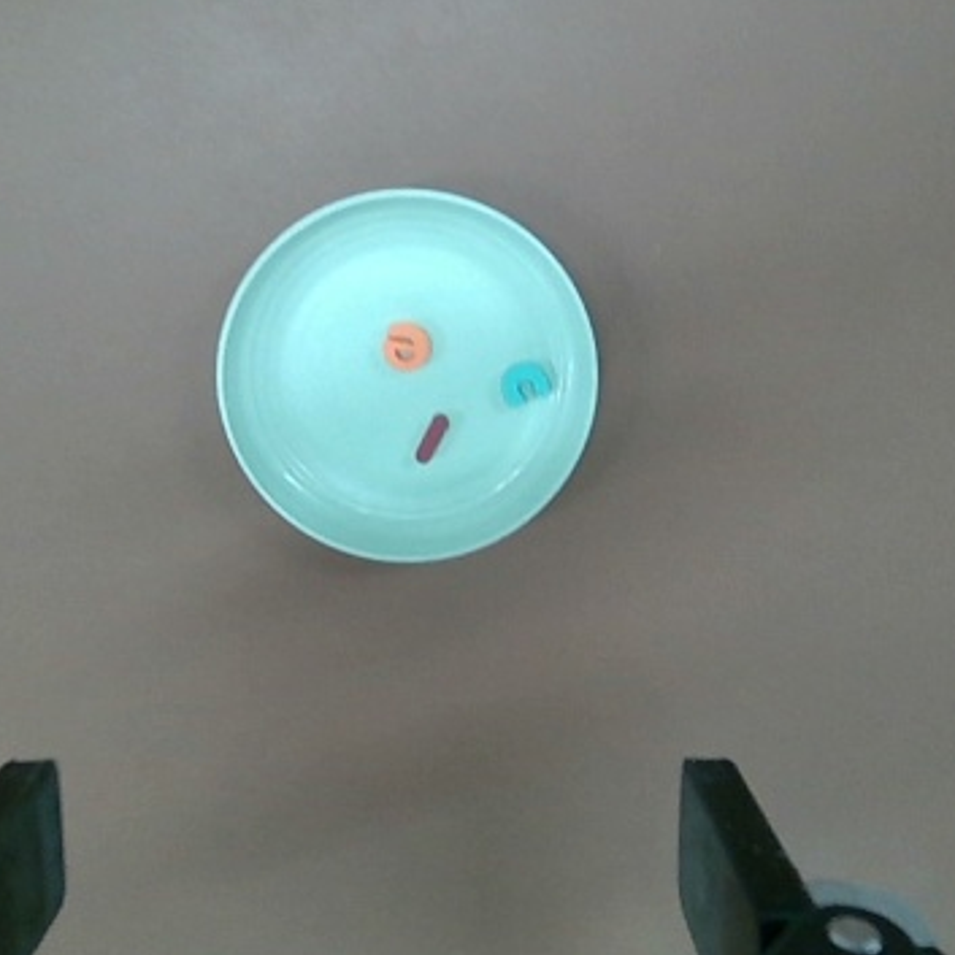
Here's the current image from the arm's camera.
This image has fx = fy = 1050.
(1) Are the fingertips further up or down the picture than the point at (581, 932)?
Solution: up
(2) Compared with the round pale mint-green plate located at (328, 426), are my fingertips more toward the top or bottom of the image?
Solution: bottom
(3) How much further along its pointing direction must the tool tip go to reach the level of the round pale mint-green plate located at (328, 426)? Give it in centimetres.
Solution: 41cm
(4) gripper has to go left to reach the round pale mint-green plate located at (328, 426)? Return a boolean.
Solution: true
